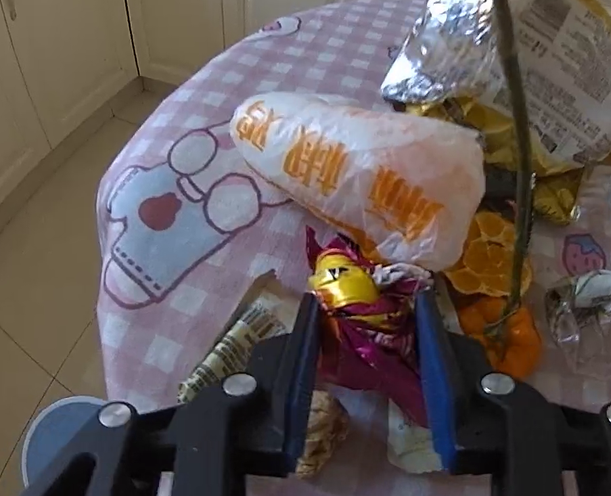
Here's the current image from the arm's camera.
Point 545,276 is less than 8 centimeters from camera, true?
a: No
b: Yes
a
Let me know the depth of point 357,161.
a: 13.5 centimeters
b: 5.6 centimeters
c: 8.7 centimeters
a
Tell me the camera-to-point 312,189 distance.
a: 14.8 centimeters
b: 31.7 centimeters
a
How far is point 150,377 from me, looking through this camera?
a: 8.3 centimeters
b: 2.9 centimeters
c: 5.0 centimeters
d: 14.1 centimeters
d
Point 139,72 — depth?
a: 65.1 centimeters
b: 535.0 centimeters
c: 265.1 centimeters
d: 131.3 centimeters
d
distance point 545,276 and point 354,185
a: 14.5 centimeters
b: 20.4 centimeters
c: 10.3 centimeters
c
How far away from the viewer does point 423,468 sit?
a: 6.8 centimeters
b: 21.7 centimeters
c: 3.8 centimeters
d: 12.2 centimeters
d
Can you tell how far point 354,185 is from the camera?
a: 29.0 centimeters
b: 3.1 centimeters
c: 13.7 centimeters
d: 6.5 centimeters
c
